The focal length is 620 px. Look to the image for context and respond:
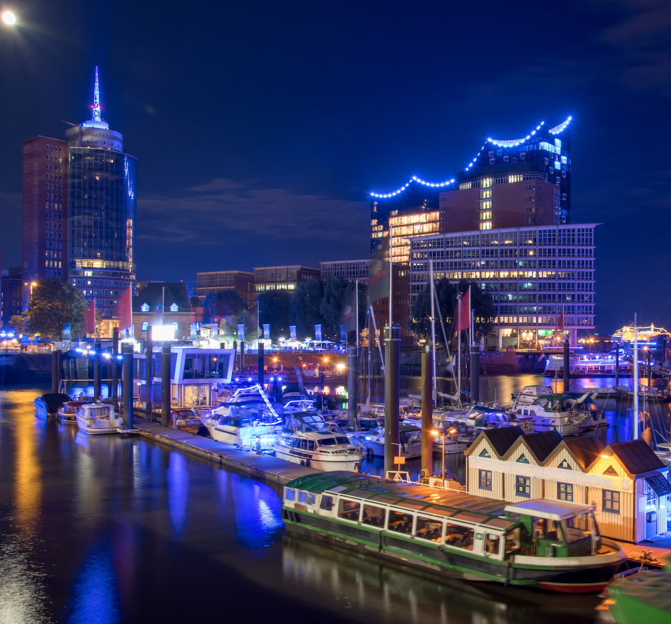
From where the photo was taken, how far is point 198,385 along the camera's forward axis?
49.9 metres

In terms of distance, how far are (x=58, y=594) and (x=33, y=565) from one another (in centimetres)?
284

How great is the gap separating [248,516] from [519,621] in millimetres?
11813

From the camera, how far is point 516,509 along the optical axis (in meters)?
16.5

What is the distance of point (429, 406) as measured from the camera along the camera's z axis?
78.7 ft

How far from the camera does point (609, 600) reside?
12.6 m

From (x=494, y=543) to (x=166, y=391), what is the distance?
32.4 meters

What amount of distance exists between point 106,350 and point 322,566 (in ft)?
218

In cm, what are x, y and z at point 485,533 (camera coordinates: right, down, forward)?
(395, 584, 1625)

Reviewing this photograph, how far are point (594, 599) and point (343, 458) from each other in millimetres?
15749

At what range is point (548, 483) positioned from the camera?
2052cm

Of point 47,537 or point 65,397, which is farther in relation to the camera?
point 65,397

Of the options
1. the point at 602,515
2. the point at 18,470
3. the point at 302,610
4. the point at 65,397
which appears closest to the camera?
the point at 302,610

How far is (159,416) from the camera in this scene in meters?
50.3

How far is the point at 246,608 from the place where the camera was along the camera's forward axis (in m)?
16.2

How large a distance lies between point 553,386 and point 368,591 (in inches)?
2630

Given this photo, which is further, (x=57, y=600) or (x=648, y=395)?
(x=648, y=395)

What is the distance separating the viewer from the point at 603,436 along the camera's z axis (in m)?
44.4

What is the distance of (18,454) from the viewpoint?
38.7 meters

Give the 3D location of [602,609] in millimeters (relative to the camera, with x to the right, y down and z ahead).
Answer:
(6465, 7221, 14922)

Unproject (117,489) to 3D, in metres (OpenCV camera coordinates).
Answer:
(-10.34, 8.41, 29.20)

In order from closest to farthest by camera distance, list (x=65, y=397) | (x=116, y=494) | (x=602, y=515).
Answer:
(x=602, y=515)
(x=116, y=494)
(x=65, y=397)

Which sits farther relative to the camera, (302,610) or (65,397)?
(65,397)
